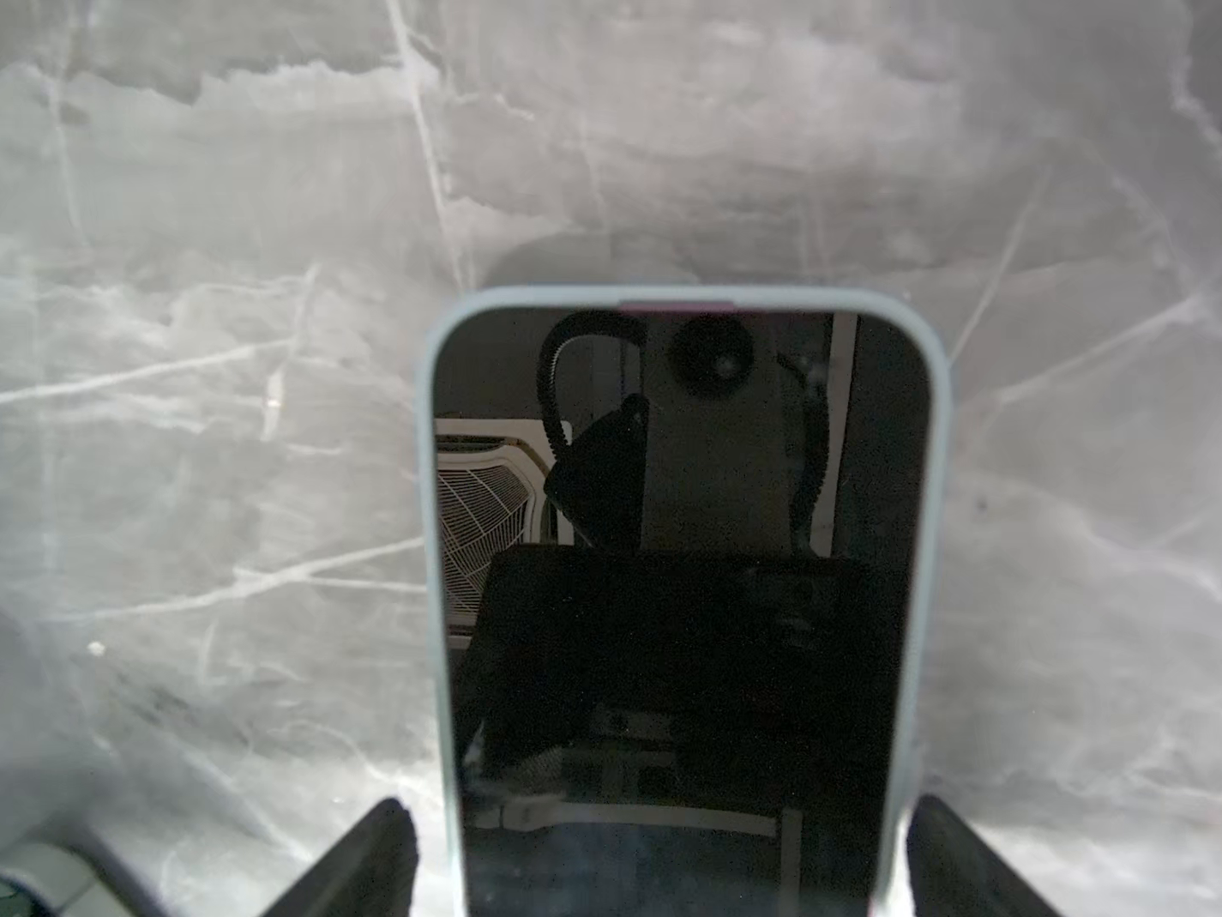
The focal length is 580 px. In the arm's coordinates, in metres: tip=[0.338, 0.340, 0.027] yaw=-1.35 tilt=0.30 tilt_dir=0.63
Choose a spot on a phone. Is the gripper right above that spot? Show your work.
Phone: pixel (682, 448)
Going straight down, the gripper lands at: (646, 827)
Gap right in the image: about 0.005 m
Gap up in the image: about 0.058 m
Image right, in the arm's axes = (cos(yaw), sin(yaw)) = (cos(-1.35), sin(-1.35)) = (0.219, -0.976)
Image up, in the arm's axes = (-sin(yaw), cos(yaw)) = (0.976, 0.219)
Move = gap right * image right + gap up * image up = 0.005 * (0.219, -0.976) + 0.058 * (0.976, 0.219) = (0.058, 0.008) m
Goal = tip + move = (0.338, 0.340) + (0.058, 0.008) = (0.396, 0.348) m
Length of the move = sqrt(0.058^2 + 0.008^2) = 0.059 m
Lined up (within 0.02 m)? 0.059 >= 0.02, so no
